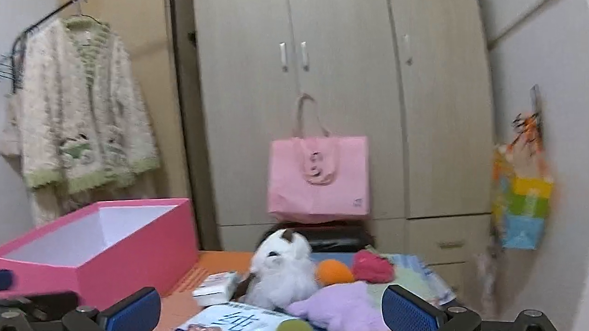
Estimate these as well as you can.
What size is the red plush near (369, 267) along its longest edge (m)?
~0.057 m.
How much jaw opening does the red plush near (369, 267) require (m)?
~0.039 m.
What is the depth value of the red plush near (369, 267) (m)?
~0.439 m.
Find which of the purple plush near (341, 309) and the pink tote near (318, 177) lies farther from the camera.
The pink tote.
